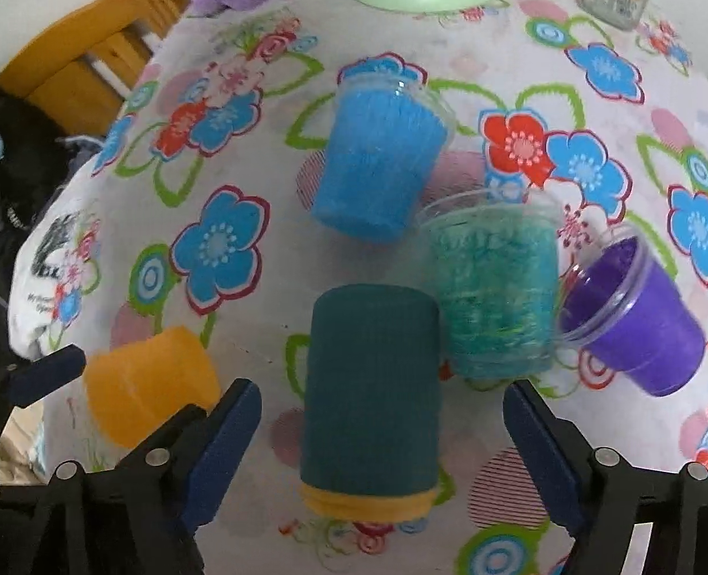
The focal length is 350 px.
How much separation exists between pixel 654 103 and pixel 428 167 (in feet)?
0.85

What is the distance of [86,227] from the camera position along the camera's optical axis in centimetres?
28.4

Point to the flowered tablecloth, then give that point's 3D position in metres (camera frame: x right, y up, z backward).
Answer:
(585,69), at (0.206, 0.202, -0.224)

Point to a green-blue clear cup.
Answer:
(493, 292)

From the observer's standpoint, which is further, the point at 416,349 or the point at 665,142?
the point at 665,142

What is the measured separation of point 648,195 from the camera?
7.41 inches

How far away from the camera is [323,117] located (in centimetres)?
25.3

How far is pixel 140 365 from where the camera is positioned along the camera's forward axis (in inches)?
6.83

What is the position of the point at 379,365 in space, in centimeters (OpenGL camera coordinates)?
(1.1, -3.3, -14.8)

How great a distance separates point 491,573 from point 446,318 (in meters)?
0.17

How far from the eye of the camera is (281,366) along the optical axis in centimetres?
21.1

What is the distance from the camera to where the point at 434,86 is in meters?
0.24

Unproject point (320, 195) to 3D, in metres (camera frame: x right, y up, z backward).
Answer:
(-0.019, 0.049, -0.184)

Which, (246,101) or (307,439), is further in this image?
(246,101)

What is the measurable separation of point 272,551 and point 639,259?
0.27m

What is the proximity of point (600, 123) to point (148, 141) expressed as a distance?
41.7 centimetres

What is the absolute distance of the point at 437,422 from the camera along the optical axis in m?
0.15

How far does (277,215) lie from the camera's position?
0.24 meters

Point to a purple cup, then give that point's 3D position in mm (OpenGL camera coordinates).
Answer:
(634,315), at (120, -12, -116)

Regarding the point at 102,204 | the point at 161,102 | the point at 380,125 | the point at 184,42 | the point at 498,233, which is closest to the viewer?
the point at 498,233

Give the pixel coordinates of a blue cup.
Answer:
[378, 161]

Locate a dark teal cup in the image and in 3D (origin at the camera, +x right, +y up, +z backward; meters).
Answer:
[370, 396], at (0.007, -0.046, -0.144)
